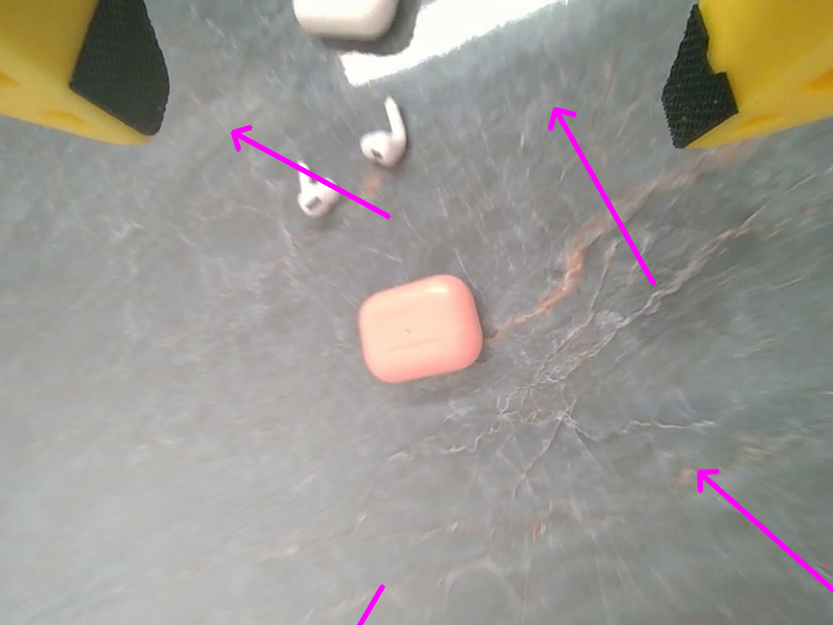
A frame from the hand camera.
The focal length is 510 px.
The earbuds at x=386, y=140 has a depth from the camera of 25.3 cm.
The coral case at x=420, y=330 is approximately 6.0 cm in width.
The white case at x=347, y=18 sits 25.8 cm from the camera.
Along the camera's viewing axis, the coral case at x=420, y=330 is 23.4 cm out.
